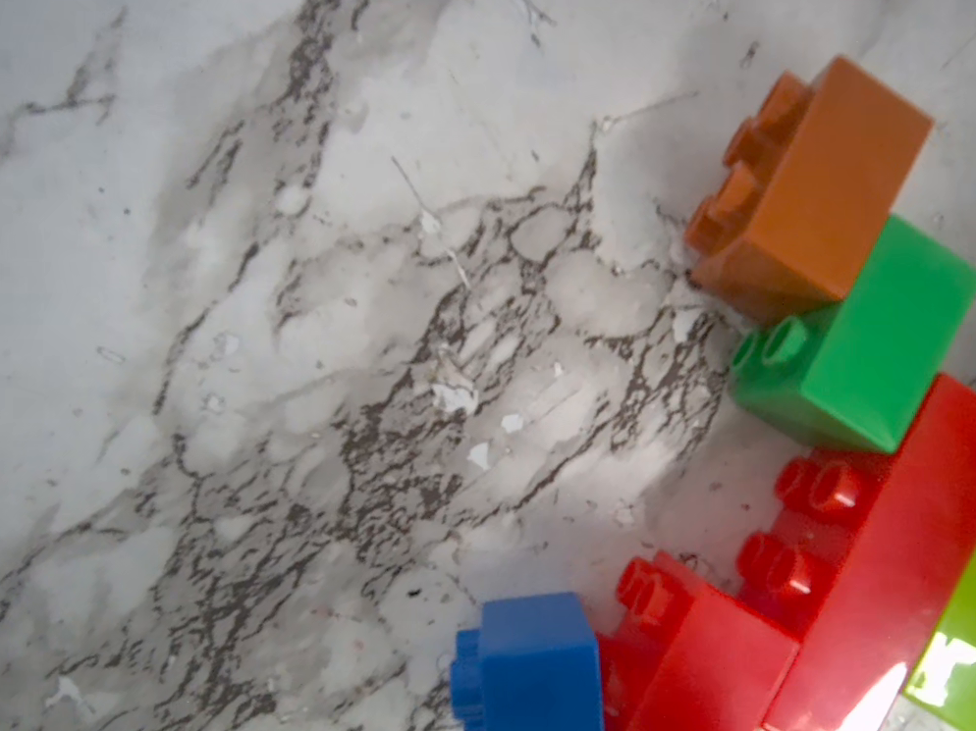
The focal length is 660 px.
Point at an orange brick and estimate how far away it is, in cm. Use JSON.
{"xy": [818, 162], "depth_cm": 10.6}
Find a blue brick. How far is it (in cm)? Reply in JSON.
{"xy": [523, 673], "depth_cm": 10.3}
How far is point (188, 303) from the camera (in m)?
0.127
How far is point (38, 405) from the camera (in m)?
0.125
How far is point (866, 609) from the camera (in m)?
0.113
